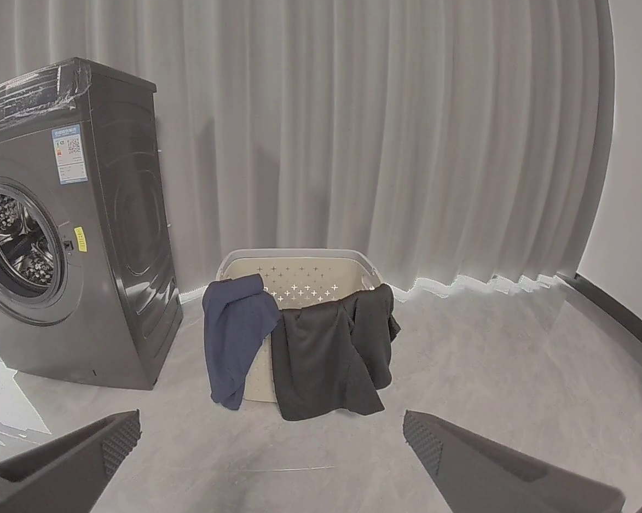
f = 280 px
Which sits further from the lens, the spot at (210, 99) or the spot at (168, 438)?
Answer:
spot at (210, 99)
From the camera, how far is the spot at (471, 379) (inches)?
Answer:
32.9
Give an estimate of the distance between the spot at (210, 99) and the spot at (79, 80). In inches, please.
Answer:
21.1
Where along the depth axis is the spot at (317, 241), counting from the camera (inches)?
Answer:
45.1
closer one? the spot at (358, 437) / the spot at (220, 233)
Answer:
spot at (358, 437)
